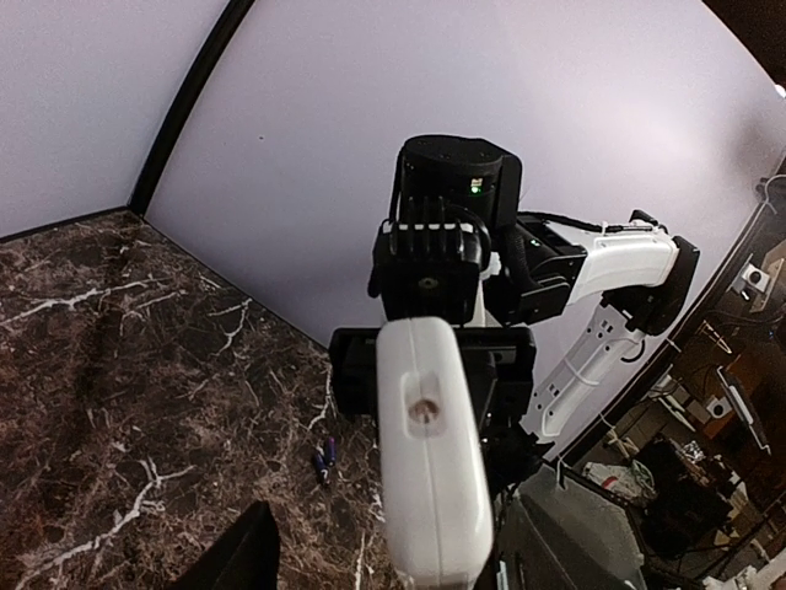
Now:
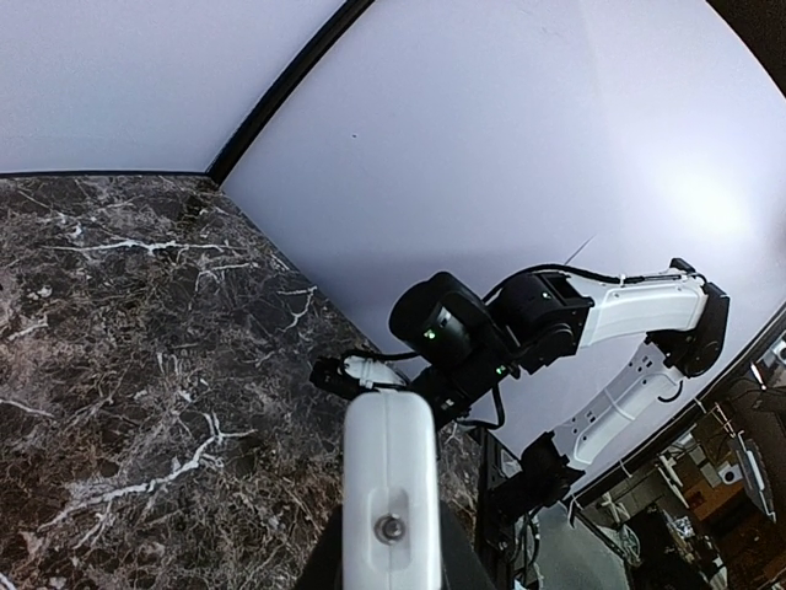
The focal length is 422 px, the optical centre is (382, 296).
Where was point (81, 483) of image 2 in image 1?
[32, 553]
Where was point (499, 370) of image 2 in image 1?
moved
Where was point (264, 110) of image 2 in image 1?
[170, 130]
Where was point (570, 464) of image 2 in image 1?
[539, 440]
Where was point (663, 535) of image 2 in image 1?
[674, 463]
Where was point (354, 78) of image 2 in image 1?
[251, 78]
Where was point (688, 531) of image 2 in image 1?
[698, 455]
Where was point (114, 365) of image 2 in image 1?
[47, 432]
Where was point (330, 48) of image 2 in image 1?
[223, 53]
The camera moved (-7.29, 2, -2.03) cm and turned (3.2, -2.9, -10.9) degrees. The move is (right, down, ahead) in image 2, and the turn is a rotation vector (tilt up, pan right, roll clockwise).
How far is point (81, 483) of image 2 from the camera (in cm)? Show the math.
Same point in image 1: (32, 553)
Lens distortion: too large to triangulate
Depth by eye ≈ 21.7 cm
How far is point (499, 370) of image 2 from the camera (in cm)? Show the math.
Same point in image 1: it moved, so can't triangulate
Depth by eye ≈ 36.9 cm
